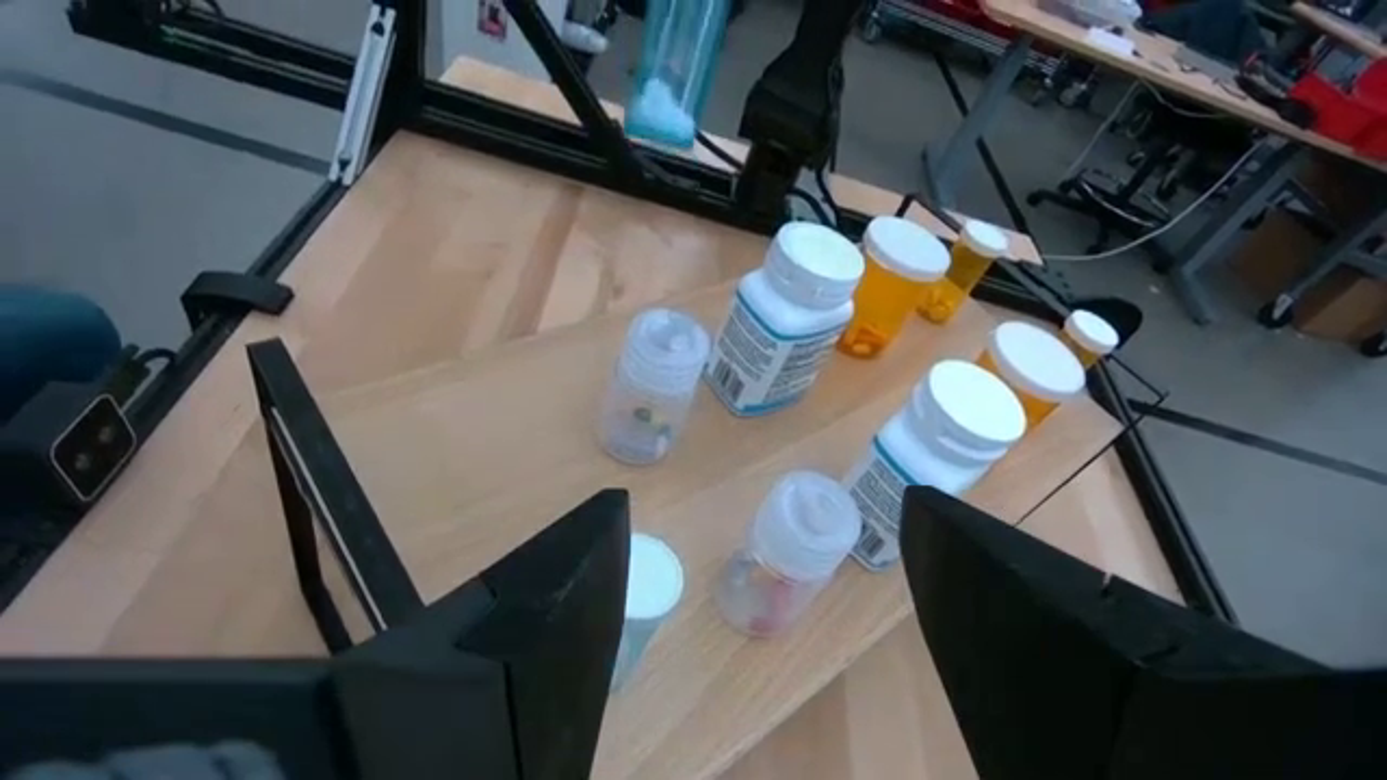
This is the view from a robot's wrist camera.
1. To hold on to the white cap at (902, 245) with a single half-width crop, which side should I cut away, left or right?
Left
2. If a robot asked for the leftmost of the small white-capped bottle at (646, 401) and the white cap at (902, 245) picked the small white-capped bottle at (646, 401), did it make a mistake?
No
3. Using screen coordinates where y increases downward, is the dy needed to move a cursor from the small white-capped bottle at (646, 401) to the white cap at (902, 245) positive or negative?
Negative
